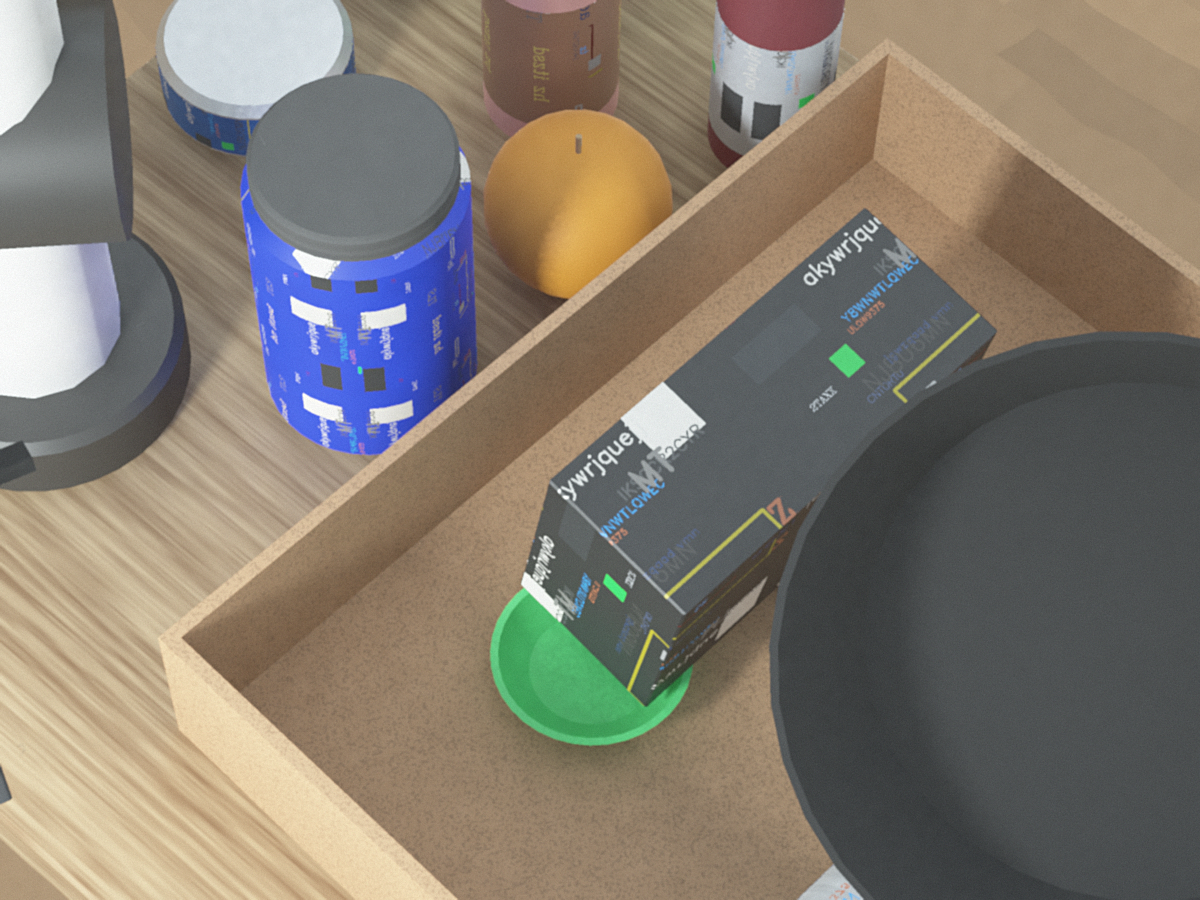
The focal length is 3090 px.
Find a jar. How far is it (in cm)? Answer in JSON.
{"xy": [360, 258], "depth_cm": 114.4}
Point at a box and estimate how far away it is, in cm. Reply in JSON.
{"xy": [740, 454], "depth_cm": 111.9}
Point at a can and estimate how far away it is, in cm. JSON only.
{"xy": [245, 61], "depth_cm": 132.4}
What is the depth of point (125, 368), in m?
1.241
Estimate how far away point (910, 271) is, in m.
1.158
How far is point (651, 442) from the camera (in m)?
1.117
